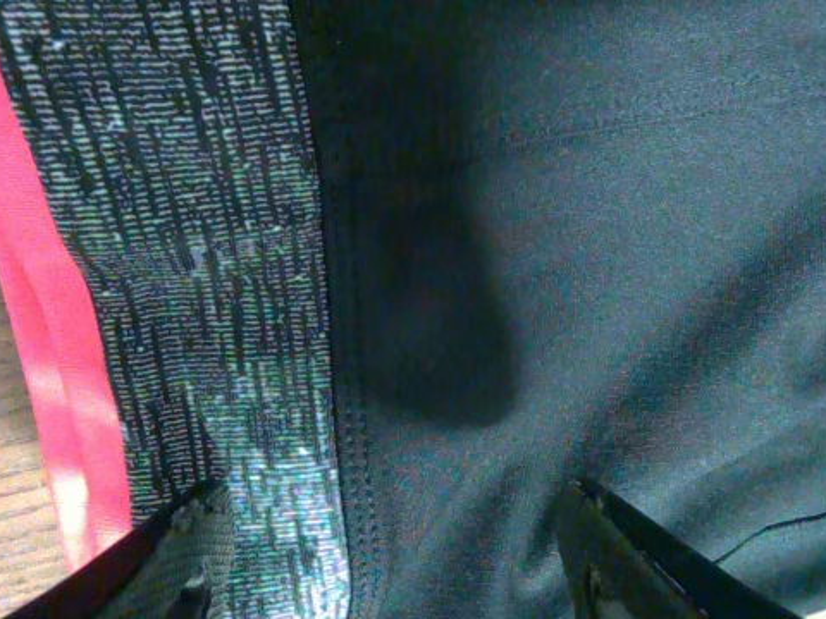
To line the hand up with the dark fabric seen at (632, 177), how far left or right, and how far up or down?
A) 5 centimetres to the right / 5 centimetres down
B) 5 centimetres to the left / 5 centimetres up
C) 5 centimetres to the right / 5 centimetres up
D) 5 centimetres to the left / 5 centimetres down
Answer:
C
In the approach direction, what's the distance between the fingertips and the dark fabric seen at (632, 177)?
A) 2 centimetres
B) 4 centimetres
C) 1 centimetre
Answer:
B
